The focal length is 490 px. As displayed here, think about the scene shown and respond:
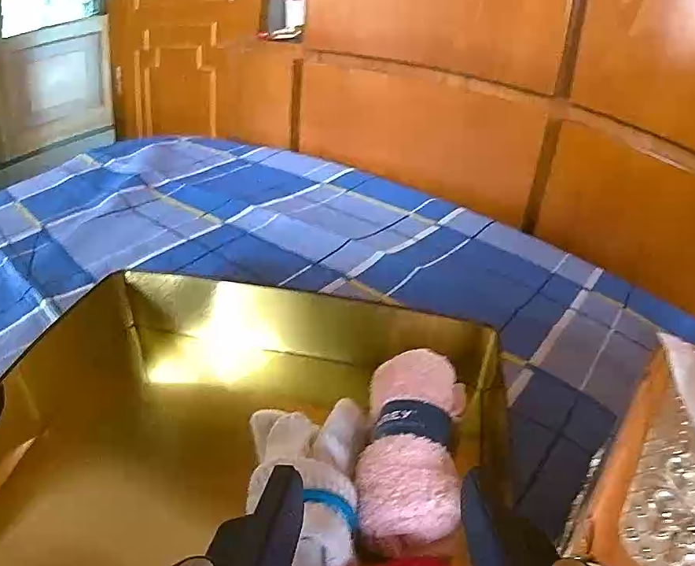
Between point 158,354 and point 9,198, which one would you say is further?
point 9,198

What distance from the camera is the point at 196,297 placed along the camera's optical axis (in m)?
0.331

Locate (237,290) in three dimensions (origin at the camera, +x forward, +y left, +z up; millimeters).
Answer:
(323, 75, -4)

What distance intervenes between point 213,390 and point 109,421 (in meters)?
0.073

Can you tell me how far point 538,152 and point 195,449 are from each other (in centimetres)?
45.9

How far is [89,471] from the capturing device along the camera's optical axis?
24.0 centimetres

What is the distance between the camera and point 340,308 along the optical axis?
1.027 feet

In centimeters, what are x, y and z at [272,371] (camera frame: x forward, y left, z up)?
(32.1, 5.1, -5.9)

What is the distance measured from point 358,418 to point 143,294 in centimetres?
18.6

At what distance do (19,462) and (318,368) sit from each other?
8.38 inches

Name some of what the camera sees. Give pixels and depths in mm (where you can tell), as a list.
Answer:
- pink rolled towel (412, 468): 211 mm
- gold tray (78, 508): 219 mm
- white sock (314, 508)

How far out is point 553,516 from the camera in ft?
0.738

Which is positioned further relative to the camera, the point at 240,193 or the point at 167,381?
the point at 240,193

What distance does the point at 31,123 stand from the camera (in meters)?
2.720

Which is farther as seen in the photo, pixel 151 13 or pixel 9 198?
pixel 151 13

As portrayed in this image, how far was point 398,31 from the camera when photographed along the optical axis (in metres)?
0.552

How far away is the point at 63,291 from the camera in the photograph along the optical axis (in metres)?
0.390

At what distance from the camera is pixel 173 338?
34.6 centimetres
